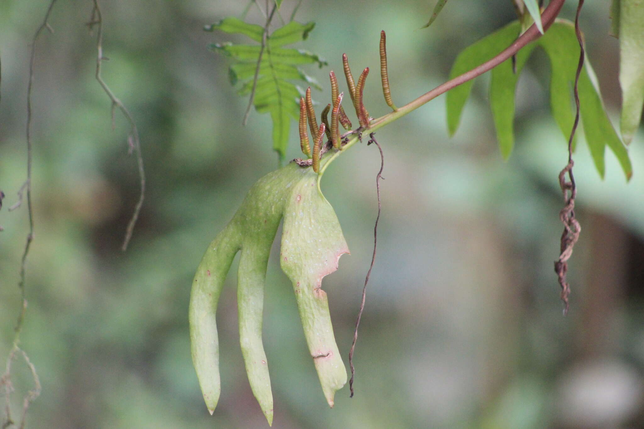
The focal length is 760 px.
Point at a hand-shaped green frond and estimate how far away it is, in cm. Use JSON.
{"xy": [559, 89], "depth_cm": 31.4}
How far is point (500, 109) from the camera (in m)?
0.33
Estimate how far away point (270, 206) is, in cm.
22.9
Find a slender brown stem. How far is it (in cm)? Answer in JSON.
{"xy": [370, 267], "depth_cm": 21.3}
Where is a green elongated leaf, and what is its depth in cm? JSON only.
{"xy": [296, 261], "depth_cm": 21.2}
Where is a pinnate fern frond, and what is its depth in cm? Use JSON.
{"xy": [270, 71], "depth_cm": 31.4}
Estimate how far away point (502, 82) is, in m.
0.32
